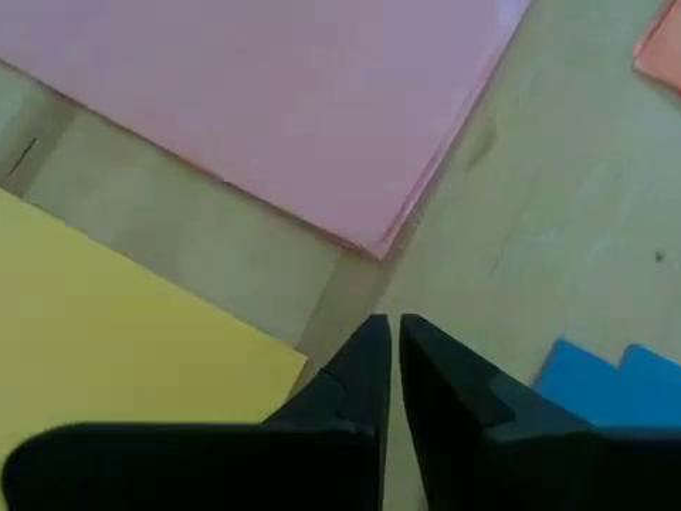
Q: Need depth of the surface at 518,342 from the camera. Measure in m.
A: 0.124 m
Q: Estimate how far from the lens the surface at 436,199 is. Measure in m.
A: 0.133 m
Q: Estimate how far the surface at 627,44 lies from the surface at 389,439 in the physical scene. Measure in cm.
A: 13.6 cm
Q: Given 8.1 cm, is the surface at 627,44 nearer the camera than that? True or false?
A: false
